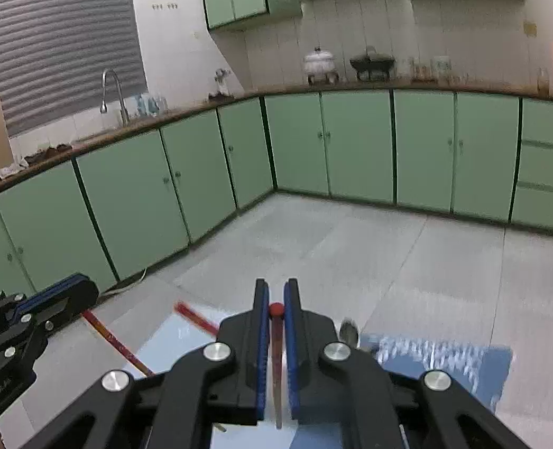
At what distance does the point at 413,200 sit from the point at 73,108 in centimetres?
215.7

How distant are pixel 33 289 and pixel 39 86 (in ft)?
3.854

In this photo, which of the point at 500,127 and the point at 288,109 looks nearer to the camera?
the point at 500,127

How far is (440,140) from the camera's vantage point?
1.557m

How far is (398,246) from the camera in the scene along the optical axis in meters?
1.599

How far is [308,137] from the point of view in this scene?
81.82 inches

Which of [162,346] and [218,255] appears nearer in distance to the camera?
[162,346]

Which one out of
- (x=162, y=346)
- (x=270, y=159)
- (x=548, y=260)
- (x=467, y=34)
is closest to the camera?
(x=162, y=346)

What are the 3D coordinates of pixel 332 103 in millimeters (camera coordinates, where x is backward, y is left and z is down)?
(-1851, -342, -732)

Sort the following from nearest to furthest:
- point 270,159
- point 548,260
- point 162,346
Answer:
point 162,346, point 548,260, point 270,159

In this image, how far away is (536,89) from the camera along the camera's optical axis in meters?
1.170

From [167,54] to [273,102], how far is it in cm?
88.3

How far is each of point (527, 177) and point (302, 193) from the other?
1551 millimetres

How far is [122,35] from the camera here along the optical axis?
1739mm

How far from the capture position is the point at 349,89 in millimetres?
1739

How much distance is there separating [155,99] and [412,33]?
1.833m

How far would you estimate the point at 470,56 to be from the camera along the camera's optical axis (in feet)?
5.307

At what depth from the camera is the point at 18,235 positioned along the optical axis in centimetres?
109.5

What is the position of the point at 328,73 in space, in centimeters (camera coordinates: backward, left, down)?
(-201.0, -35.4, -101.7)

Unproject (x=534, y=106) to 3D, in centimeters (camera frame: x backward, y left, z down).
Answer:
(-113.3, -126.8, -56.0)

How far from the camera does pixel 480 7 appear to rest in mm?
1397

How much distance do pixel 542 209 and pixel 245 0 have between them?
7.729 ft

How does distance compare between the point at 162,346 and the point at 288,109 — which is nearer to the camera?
the point at 162,346
